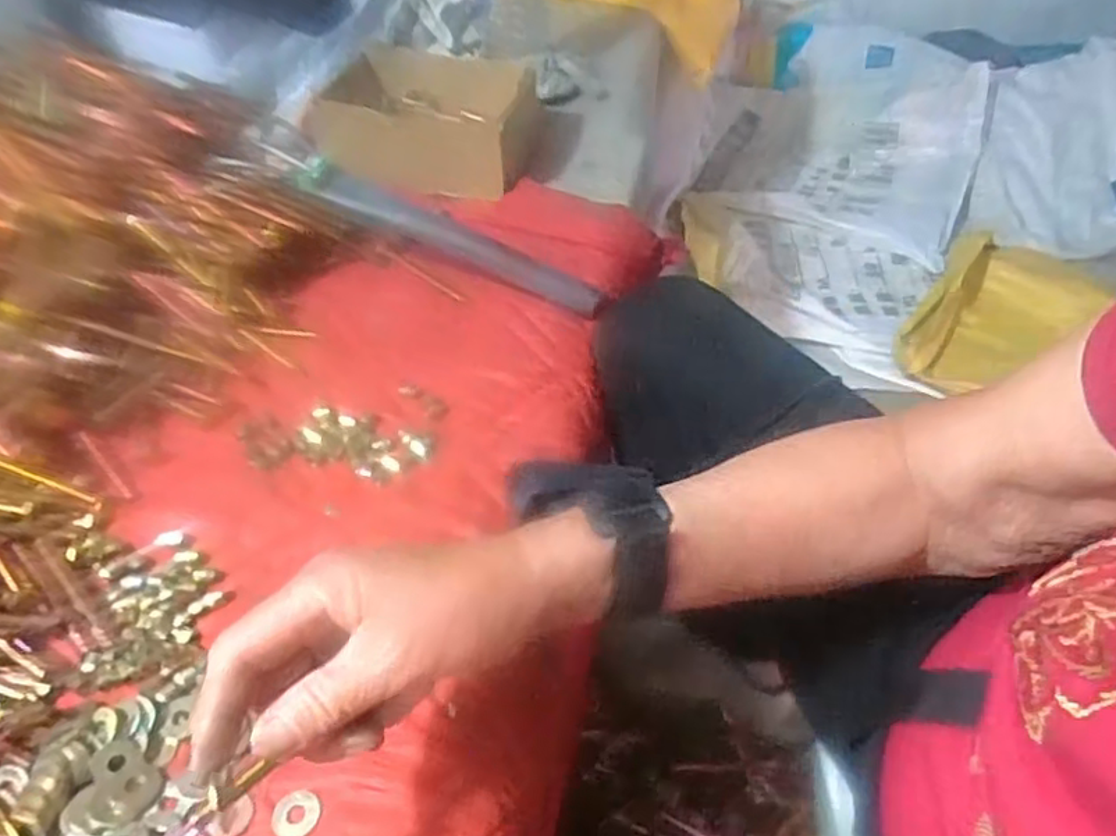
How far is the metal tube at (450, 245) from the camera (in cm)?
58.4
